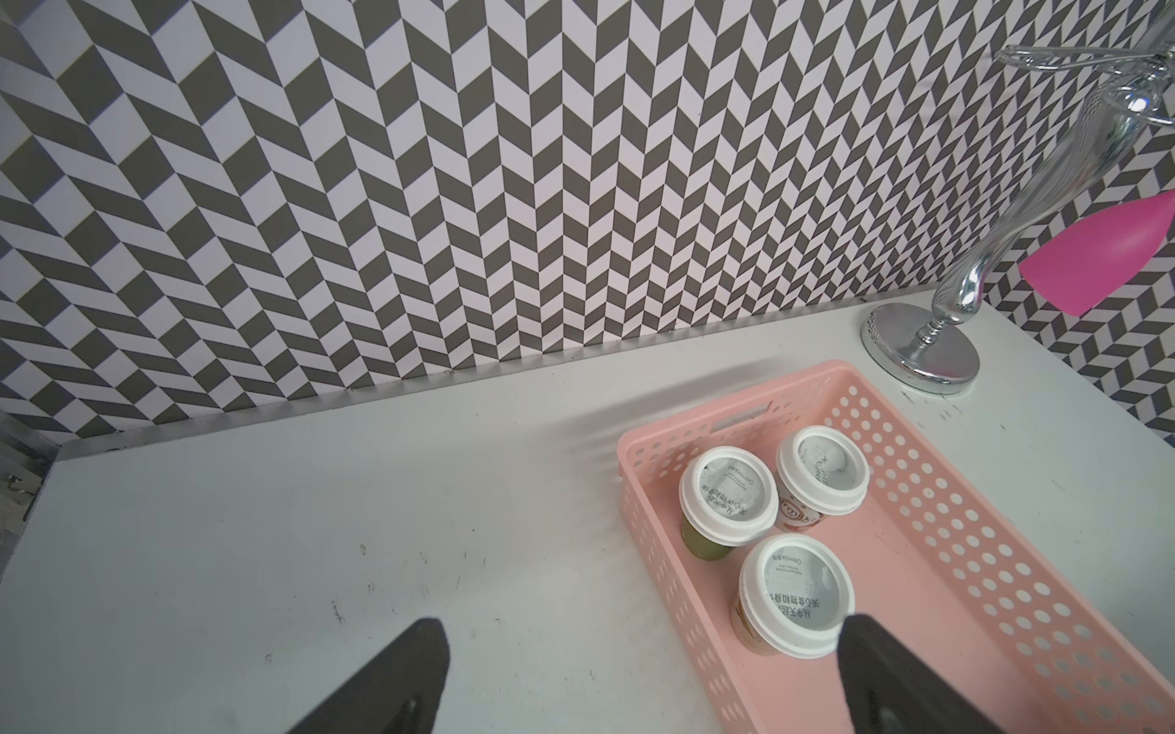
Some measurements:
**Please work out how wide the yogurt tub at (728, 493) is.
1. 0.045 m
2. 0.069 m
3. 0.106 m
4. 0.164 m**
2

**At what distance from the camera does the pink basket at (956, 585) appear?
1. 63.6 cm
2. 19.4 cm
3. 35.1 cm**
3

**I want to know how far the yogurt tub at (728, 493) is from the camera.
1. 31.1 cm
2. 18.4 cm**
1

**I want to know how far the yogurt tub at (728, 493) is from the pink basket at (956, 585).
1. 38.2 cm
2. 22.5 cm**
2

